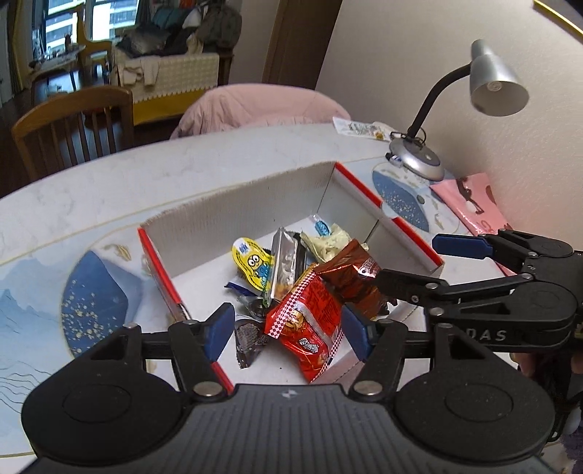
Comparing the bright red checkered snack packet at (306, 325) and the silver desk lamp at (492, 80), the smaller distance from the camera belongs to the bright red checkered snack packet.
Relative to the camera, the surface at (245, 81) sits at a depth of 1.897 m.
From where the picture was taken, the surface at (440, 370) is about 0.060 m away.
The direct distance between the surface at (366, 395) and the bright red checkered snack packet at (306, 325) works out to 0.206 m.
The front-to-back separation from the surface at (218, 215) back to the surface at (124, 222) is 0.056 m.
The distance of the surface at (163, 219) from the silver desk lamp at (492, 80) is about 0.578 m.
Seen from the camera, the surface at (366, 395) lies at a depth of 0.057 m.
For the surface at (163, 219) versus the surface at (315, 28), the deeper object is the surface at (315, 28).
